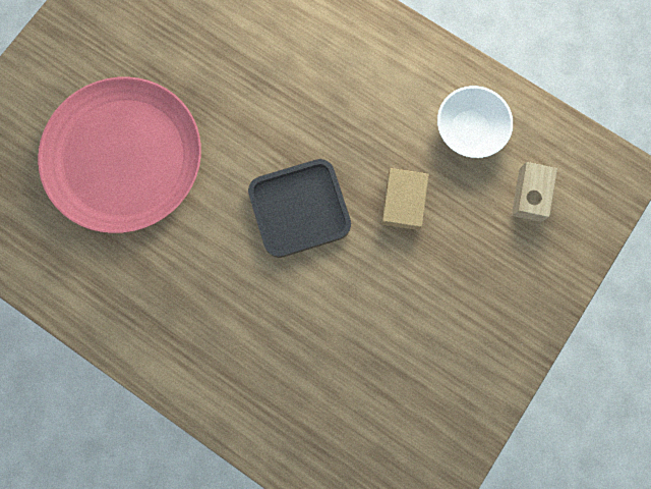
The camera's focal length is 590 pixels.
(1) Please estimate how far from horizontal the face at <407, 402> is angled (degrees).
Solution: About 0°.
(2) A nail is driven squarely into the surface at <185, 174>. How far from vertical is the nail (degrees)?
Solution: About 26°.
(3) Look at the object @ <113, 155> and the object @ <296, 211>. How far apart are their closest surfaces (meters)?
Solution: About 0.073 m.
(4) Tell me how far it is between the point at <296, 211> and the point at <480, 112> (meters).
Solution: About 0.303 m.
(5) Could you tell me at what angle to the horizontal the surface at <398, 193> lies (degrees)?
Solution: About 0°.
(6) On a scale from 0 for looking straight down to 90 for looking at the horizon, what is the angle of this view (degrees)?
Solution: About 10°.
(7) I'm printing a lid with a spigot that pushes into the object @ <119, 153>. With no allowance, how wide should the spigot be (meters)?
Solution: About 0.222 m.
